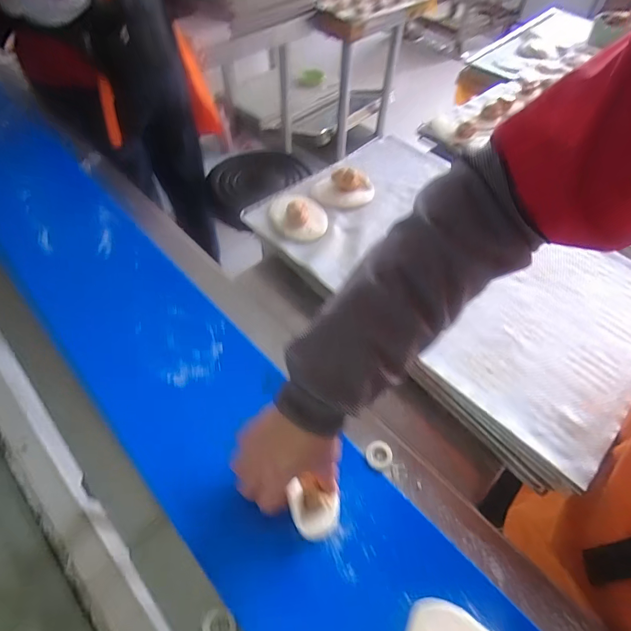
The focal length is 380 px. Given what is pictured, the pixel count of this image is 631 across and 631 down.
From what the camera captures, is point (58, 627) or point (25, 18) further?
point (25, 18)

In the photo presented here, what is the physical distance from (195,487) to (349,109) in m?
1.932

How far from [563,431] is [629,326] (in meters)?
0.218

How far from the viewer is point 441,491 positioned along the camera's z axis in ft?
1.459

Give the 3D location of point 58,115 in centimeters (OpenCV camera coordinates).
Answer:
(-64.1, -49.7, 94.8)

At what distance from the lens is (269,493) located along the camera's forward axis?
1.195ft

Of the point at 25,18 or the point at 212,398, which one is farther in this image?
the point at 25,18

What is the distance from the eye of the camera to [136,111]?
3.118ft

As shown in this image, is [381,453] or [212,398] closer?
[381,453]

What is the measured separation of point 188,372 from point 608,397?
0.536 meters

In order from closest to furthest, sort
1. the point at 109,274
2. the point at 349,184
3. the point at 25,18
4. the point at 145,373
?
the point at 145,373 < the point at 109,274 < the point at 349,184 < the point at 25,18

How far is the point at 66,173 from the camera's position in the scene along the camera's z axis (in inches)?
28.78

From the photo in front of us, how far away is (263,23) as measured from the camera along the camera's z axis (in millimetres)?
1229

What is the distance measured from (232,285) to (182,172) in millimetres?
748

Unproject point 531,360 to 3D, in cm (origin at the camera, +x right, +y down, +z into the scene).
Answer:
(28.7, 6.0, 50.6)

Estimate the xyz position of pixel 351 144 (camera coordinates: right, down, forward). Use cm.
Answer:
(18.8, -88.7, 197.4)

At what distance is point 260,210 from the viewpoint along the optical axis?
0.659 meters

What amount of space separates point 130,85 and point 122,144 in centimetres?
16.4

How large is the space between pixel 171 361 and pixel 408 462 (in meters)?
0.329

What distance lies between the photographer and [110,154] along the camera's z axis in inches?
40.43

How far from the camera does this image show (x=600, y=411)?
46.1 cm

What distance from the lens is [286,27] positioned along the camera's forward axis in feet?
4.451

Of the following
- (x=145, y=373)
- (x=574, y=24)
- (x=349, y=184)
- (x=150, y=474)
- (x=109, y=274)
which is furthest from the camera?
(x=574, y=24)
